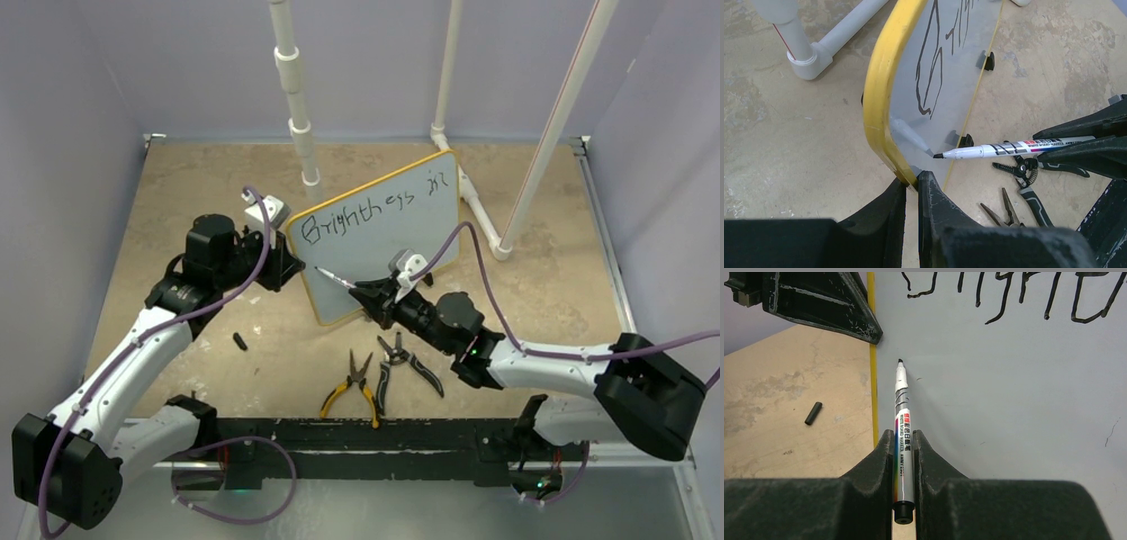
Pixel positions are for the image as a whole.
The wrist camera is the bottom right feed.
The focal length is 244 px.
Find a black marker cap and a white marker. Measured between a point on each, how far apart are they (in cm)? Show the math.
Black marker cap: at (813, 413), depth ≈ 39.4 cm
White marker: at (902, 398), depth ≈ 16.8 cm
Offset in the image plane ≈ 15.0 cm
Depth offset = 39.4 − 16.8 = 22.6 cm
Distance = √(offset in the image plane² + depth offset²) = √(15.0² + 22.6²) = 27.1 cm
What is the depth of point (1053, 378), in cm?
16.5
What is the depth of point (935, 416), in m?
0.220
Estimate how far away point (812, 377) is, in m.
0.461
